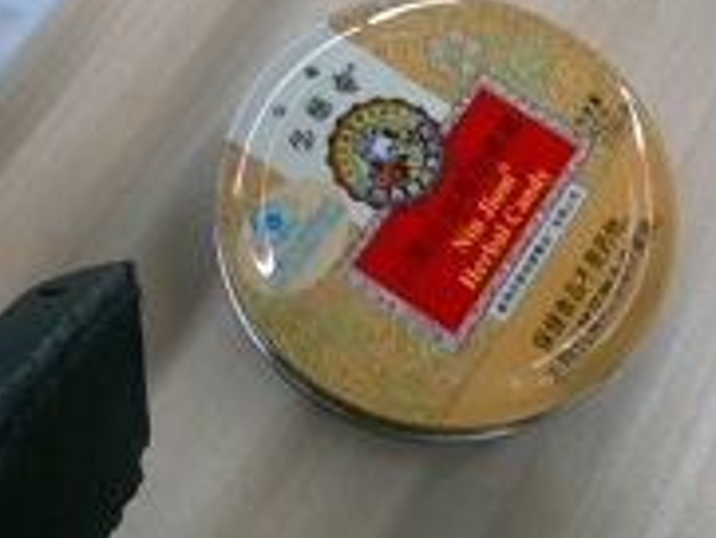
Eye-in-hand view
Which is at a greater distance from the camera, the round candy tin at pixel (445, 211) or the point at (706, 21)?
the point at (706, 21)

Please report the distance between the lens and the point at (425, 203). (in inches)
roughly 5.1 in

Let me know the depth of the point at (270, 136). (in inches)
roughly 5.2 in

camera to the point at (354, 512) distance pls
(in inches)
roughly 5.5 in

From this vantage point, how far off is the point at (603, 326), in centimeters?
roughly 12.4 cm

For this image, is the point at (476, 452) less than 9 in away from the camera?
yes

